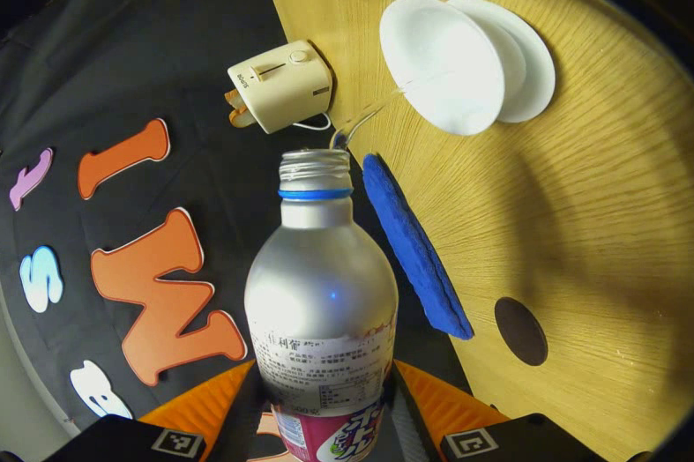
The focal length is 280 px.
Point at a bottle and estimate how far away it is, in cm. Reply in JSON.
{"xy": [323, 296], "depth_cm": 8.1}
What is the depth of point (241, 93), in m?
0.318
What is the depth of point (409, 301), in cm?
50.4
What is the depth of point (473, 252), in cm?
27.0
